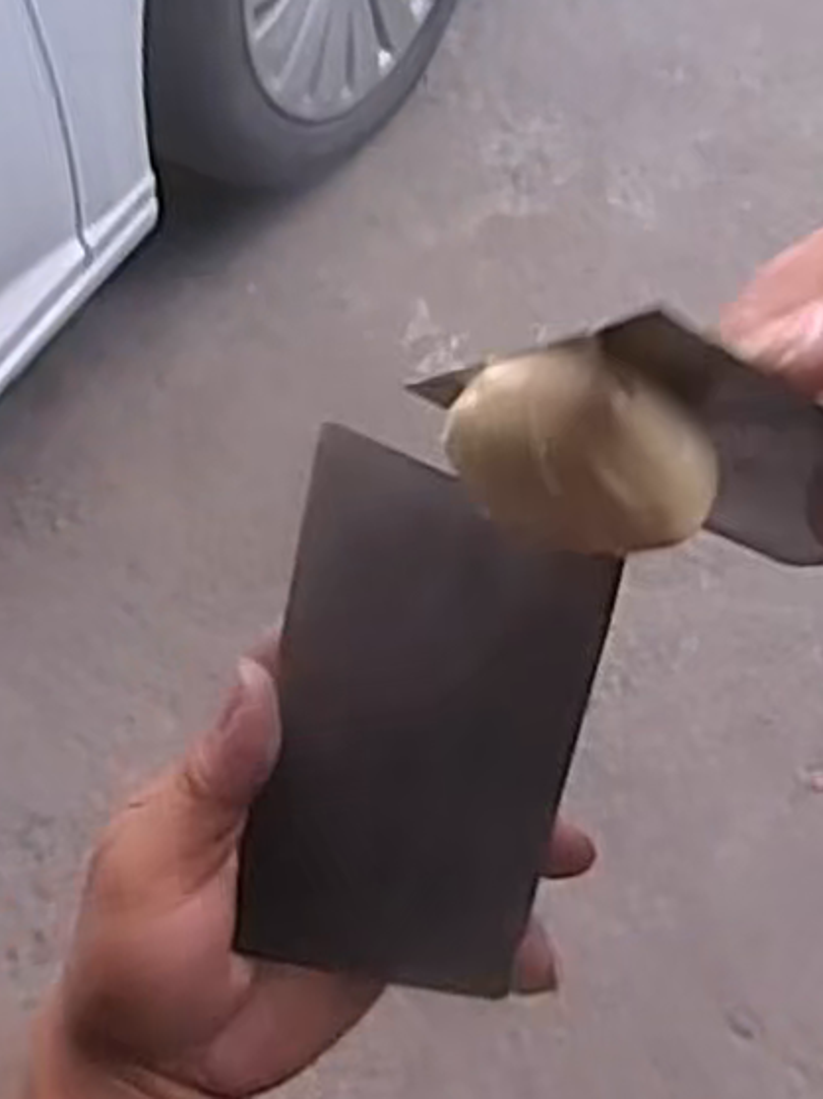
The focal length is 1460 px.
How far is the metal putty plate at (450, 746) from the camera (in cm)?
35.0
